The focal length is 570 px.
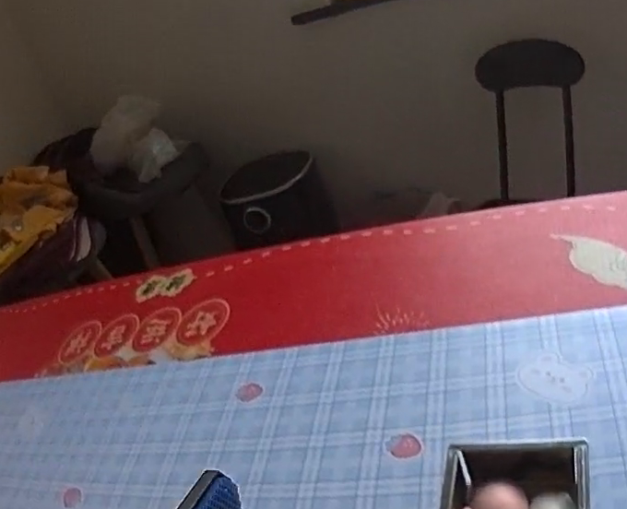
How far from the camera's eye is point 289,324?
0.623 meters

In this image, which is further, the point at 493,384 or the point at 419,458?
the point at 493,384

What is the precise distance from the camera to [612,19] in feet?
3.617

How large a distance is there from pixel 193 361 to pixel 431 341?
27.3cm

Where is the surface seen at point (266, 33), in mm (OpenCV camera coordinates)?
(-132, -539, 1327)

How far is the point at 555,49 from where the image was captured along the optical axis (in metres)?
1.098

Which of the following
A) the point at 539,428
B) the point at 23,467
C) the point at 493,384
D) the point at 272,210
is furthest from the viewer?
the point at 272,210

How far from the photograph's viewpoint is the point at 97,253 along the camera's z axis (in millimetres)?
1217

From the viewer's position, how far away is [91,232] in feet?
4.060

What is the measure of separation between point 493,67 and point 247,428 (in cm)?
99.7

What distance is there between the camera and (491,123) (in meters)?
1.313

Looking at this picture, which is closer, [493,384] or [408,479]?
[408,479]

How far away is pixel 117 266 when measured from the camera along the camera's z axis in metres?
1.371

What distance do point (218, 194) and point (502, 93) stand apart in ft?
2.359

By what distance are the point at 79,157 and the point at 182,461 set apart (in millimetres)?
1082

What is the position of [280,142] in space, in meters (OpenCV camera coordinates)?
(-0.091, -0.290, 1.469)

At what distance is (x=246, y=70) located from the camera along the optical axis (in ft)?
4.547

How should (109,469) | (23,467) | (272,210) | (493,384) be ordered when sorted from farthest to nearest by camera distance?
(272,210) → (23,467) → (109,469) → (493,384)

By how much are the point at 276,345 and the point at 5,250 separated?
81.7cm

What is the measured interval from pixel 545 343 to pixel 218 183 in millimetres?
1211

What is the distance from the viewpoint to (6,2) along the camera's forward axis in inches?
53.07

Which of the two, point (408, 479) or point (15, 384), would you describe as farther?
point (15, 384)

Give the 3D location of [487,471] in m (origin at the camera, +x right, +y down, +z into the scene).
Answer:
(0.118, 0.151, 0.364)
